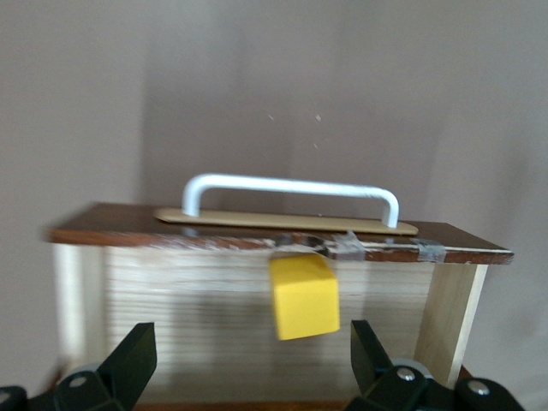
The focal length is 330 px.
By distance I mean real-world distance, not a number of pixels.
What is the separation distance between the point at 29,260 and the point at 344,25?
1.472 ft

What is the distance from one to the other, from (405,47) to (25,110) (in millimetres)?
415

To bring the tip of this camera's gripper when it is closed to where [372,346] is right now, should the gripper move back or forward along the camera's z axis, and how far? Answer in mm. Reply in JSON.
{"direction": "back", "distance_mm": 40}

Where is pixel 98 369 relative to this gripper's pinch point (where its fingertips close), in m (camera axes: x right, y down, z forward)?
(-0.051, -0.003, -0.050)

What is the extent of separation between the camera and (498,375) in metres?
0.536

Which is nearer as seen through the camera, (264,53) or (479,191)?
(264,53)

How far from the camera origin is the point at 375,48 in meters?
0.366

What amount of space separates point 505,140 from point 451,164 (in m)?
0.076

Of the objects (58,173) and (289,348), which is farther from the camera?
(58,173)

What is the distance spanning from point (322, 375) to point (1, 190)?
1.300 feet

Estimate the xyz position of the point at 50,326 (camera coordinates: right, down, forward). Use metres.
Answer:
(-0.284, 0.151, 0.413)

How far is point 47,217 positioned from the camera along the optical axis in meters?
0.375

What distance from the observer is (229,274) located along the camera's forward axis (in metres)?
0.288

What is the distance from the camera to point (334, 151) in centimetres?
39.5

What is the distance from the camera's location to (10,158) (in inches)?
13.89

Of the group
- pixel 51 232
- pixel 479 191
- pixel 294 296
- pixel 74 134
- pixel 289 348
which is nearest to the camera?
pixel 51 232

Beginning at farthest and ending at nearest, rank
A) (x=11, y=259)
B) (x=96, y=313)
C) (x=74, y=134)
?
(x=11, y=259)
(x=74, y=134)
(x=96, y=313)

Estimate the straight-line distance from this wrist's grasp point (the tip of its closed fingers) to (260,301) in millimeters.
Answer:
137

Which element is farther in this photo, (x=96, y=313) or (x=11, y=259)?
(x=11, y=259)

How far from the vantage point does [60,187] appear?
0.367 m

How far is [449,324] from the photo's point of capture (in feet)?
0.979

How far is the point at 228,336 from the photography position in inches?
11.98

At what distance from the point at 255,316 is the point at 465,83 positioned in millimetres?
358

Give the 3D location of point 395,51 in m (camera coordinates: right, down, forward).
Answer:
(0.134, -0.174, 0.370)

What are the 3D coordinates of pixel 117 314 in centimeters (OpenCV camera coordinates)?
(-13.7, 9.3, 28.4)

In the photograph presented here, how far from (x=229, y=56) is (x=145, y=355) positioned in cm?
30.8

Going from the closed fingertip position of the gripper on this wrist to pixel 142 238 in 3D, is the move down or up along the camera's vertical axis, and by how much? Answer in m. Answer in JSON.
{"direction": "up", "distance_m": 0.041}
